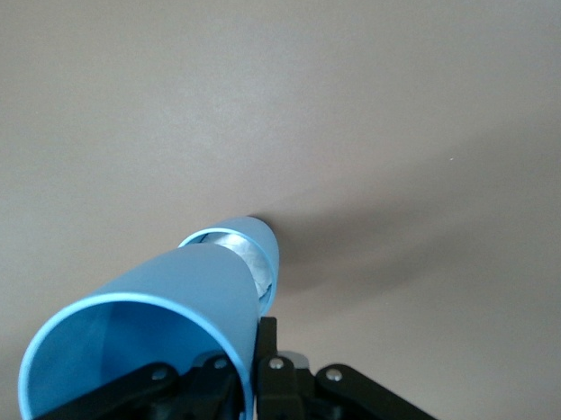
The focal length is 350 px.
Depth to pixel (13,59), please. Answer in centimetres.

34 centimeters

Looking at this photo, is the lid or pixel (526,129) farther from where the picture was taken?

I can't find the lid in this picture.

